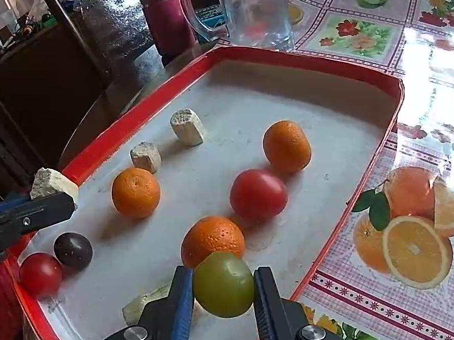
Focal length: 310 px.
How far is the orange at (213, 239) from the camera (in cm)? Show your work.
Physical size ~ 3.2 cm
Endpoints: (181, 246), (242, 233)
Apparent size = sqrt((242 - 181)**2 + (246 - 233)**2) = 62 px
Depth = focal length * physical size / apparent size = 310 * 3.2 / 62 = 16.0 cm
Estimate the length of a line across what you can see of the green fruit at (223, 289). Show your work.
Physical size ~ 2.6 cm
Endpoints: (223, 252), (223, 317)
Apparent size = 317 - 252 = 65 px
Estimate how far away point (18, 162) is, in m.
1.041
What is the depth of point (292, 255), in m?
0.172
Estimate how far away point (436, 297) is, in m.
0.130
